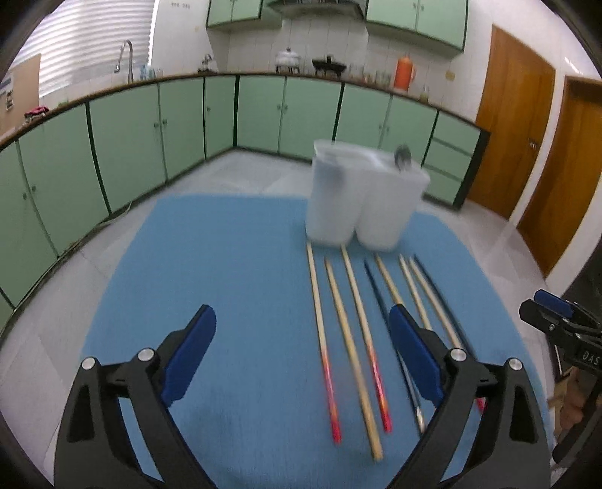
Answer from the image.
Depth-wise, which is further back, point (x=476, y=246) or point (x=263, y=146)?
(A) point (x=263, y=146) (B) point (x=476, y=246)
Answer:
A
I need to know which is nearer the camera, point (x=365, y=150) or point (x=367, y=82).
(A) point (x=365, y=150) (B) point (x=367, y=82)
Answer:
A
Need depth of point (x=377, y=397) from the camera.
(A) 16 cm (B) 10 cm
Answer:
A
Between point (x=377, y=397) and point (x=375, y=190), what's the distance?
(A) 42 cm (B) 22 cm
Answer:
B
camera to point (x=256, y=60) longer than camera to point (x=375, y=190)?
(A) No (B) Yes
Answer:
B
What is the distance between point (x=365, y=150) and point (x=263, y=146), measured point to point?
(A) 98 cm (B) 188 cm
Answer:
B
